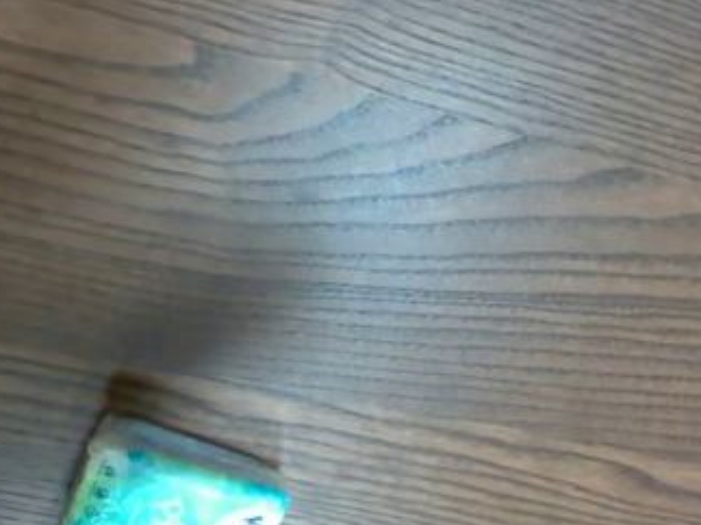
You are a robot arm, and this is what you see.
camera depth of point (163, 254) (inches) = 10.3
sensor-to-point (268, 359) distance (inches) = 10.8
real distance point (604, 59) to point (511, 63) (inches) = 1.6
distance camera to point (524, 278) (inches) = 11.5
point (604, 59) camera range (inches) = 11.3
